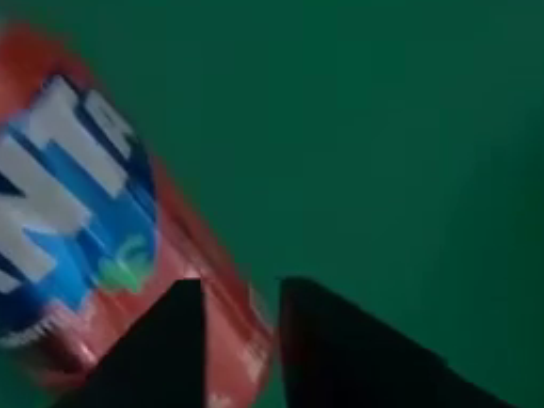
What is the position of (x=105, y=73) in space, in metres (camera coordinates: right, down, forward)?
(-0.054, -0.042, 0.218)

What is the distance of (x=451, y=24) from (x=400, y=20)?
1.19 inches

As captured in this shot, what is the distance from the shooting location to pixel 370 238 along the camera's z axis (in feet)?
0.97

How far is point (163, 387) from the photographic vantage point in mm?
69

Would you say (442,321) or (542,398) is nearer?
(442,321)

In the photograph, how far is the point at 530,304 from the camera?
36.4 centimetres

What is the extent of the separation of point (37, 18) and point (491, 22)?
0.683ft

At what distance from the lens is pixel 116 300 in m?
0.16

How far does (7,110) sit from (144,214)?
4.1cm

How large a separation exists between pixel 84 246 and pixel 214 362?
0.04 m

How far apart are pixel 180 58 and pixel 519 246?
20.4cm

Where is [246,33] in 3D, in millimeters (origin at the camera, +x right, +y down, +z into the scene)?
(-10, -61, 248)

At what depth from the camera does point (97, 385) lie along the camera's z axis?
0.226 ft

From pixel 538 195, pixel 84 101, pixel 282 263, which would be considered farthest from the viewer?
pixel 538 195

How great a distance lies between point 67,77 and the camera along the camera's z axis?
15.1 cm

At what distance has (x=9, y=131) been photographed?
0.14 meters

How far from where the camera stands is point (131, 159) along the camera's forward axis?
0.532 ft

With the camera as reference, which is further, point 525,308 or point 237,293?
point 525,308

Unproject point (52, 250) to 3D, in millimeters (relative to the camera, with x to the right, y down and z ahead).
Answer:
(-49, 10, 149)

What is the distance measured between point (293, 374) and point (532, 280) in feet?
0.96

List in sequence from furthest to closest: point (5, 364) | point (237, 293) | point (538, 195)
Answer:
1. point (538, 195)
2. point (5, 364)
3. point (237, 293)

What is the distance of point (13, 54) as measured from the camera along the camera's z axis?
142 millimetres
